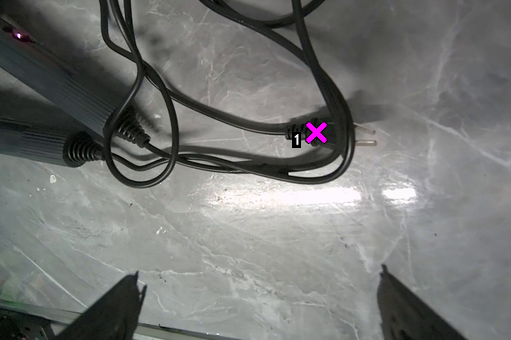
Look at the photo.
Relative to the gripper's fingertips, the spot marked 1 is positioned 0.043 m right, 0.025 m up and 0.091 m forward.
